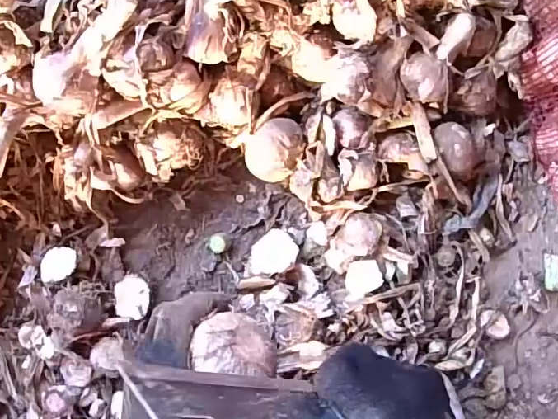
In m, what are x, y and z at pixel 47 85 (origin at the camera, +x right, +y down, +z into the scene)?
(-0.171, -0.098, 0.346)

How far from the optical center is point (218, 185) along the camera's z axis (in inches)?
19.24

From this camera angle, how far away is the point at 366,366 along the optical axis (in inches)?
10.73

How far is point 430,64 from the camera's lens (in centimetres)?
42.0

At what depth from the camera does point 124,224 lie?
19.40 inches

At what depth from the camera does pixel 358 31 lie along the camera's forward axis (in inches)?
16.35

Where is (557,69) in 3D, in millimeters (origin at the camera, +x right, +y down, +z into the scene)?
(258, -133, 404)

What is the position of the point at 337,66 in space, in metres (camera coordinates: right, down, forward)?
(0.050, -0.119, 0.408)

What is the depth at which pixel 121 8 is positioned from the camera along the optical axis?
0.337 m

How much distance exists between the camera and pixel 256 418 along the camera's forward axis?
0.232m

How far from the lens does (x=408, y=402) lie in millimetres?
249

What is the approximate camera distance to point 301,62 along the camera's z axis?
0.456 meters
